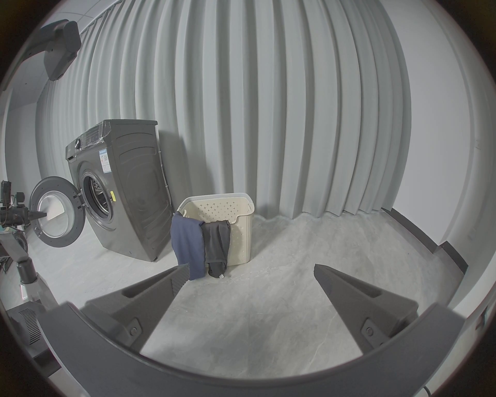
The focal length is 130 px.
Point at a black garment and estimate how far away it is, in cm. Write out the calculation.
Position in the image: (216, 233)
Edge pixels: (204, 251), (228, 248)
Apparent size = sqrt((228 - 204)^2 + (251 - 248)^2) = 24 px
Real size: about 11.1 cm
Depth = focal length * real size / apparent size = 130 * 11.1 / 24 = 60.1 cm
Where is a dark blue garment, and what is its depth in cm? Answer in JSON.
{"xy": [186, 235], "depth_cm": 54.1}
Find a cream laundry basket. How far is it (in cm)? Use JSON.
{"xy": [235, 207], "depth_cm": 83.2}
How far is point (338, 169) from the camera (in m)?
0.99
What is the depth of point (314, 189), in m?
1.06
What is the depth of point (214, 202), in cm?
80.3
